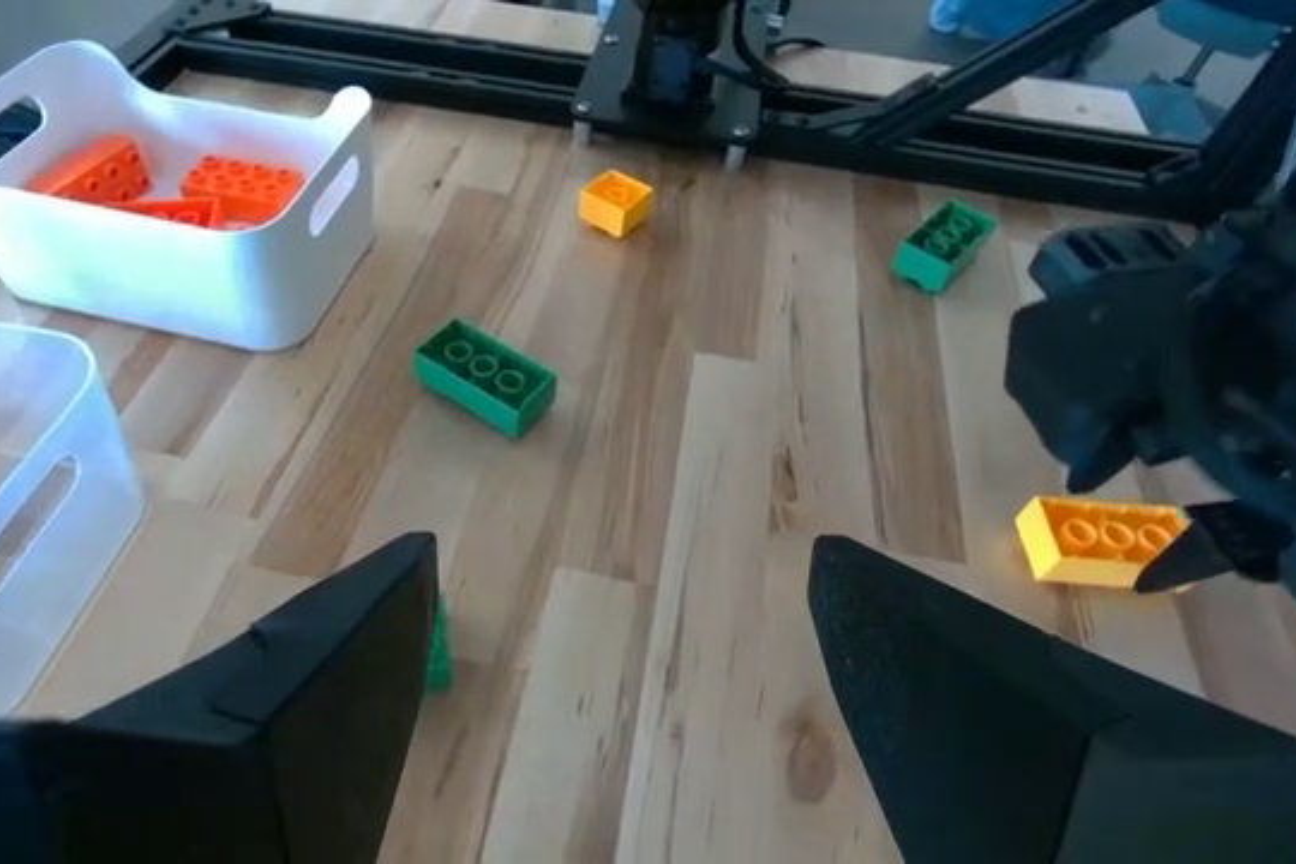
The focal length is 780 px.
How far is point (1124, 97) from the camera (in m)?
0.589
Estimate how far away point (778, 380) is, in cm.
40.1
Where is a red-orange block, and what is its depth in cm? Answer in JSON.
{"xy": [255, 188], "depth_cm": 45.0}
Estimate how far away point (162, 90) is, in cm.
55.2
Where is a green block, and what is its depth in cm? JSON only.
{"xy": [478, 373], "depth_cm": 36.8}
